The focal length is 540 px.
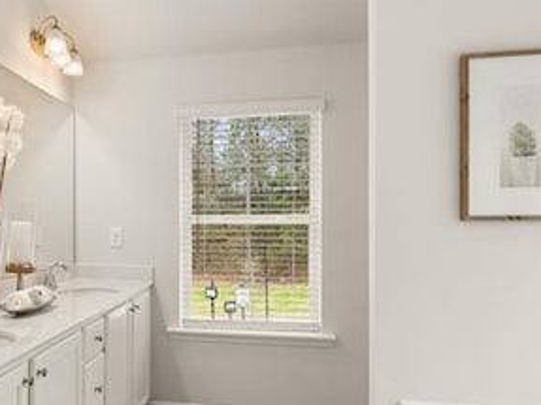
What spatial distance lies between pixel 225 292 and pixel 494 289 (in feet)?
5.69

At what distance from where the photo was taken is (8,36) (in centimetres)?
251

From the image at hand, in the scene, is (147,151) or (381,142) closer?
(381,142)

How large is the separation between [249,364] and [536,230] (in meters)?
1.84

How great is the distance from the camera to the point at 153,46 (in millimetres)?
3276

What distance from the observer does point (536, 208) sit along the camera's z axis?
79.9 inches

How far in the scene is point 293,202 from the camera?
11.2 ft

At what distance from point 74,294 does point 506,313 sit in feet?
6.41

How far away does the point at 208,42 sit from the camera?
329 centimetres

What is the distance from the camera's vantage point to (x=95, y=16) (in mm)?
3053

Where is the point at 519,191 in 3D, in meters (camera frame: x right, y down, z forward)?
(0.78, -0.03, 2.03)

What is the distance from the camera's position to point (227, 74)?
338 cm

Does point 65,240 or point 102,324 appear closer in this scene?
point 102,324

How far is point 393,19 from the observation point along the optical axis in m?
2.06

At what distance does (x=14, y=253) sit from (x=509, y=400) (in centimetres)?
208

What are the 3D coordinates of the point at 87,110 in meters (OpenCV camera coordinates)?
(-1.20, -0.61, 3.35)

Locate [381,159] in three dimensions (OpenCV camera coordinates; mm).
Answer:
(364, -150, 2052)

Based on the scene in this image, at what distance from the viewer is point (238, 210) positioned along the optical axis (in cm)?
341

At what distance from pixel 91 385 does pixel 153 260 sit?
1.28 m

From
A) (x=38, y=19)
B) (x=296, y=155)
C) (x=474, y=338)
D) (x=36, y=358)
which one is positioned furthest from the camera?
(x=296, y=155)

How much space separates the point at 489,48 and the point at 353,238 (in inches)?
59.7

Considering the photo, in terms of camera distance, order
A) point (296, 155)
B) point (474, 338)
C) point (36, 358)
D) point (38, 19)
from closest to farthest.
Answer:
point (36, 358), point (474, 338), point (38, 19), point (296, 155)

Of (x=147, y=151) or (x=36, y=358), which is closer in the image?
(x=36, y=358)
